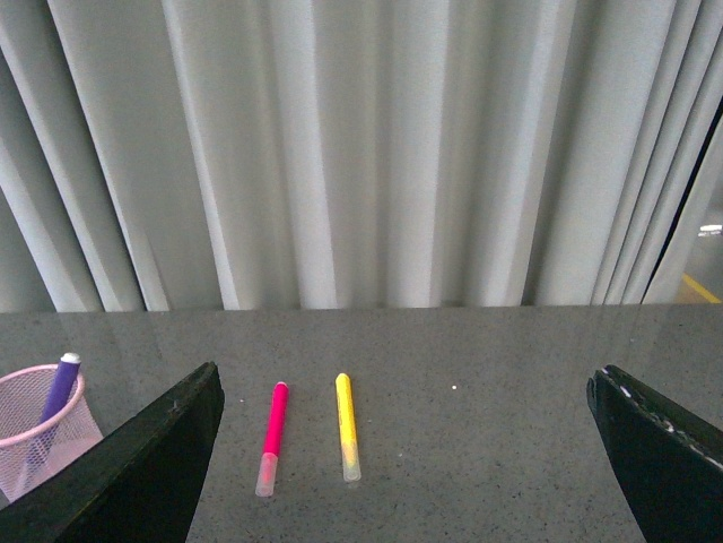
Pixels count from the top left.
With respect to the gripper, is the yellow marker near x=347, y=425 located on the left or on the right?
left
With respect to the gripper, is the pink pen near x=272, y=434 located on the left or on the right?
left
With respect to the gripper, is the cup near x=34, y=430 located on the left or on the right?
left
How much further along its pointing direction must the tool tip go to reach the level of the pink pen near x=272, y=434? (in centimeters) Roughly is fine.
roughly 23 centimeters
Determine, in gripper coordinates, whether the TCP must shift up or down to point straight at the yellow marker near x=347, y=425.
down
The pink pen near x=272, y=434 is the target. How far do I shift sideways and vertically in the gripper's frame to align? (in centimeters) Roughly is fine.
left 10 centimeters and down 29 centimeters
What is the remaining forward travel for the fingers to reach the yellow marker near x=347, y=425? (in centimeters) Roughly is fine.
roughly 24 centimeters
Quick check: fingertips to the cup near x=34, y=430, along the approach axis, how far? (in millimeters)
roughly 150 millimeters
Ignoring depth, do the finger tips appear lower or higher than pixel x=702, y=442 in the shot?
higher
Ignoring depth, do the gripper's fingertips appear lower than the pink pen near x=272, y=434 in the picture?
no
